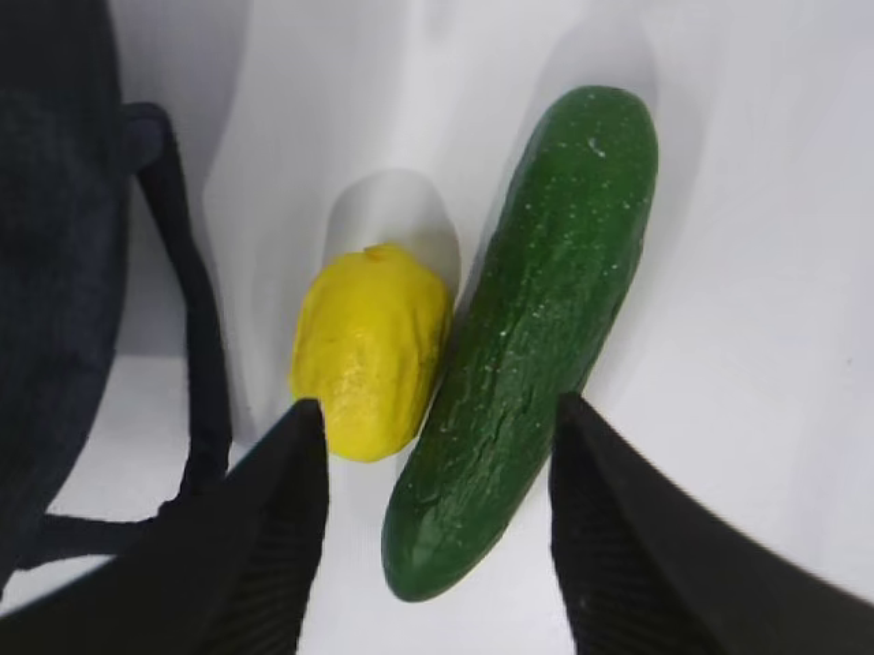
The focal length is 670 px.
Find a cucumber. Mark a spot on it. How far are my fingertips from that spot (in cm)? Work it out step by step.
Where the fingertips would meet: at (433, 443), depth ≈ 12.1 cm
Cucumber: at (546, 313), depth ≈ 19.6 cm
Forward = object depth - fingertip depth = 19.6 - 12.1 = 7.5 cm
Right of the fingertips ≈ 3.2 cm
Down from the fingertips ≈ -2.2 cm
Total distance = √(forward² + right² + down²) = √(7.5² + 3.2² + (-2.2)²) = 8.4 cm
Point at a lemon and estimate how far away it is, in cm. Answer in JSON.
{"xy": [369, 350], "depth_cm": 20.7}
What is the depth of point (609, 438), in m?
0.100
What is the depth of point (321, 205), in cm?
24.9
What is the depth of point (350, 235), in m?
0.250
